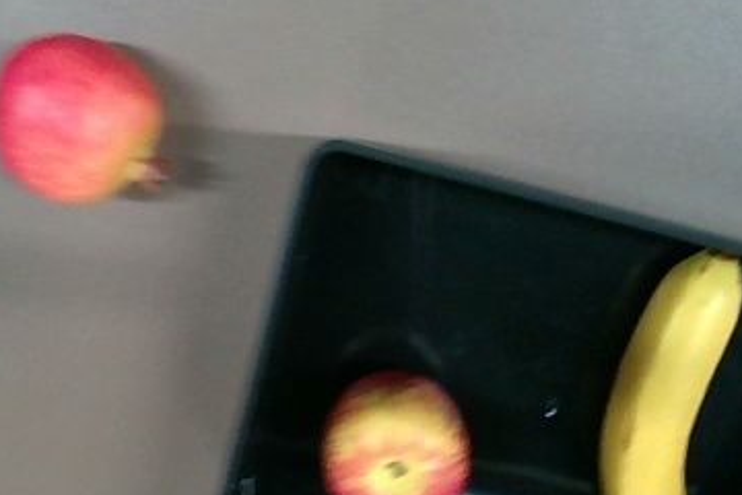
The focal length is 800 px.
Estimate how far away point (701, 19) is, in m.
0.371
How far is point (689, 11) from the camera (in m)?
0.370
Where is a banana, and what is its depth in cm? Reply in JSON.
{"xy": [675, 415], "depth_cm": 38.3}
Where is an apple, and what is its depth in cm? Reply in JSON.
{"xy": [396, 450], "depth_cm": 37.8}
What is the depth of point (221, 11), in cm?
39.2
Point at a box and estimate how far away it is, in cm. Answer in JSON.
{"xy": [277, 407], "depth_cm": 45.2}
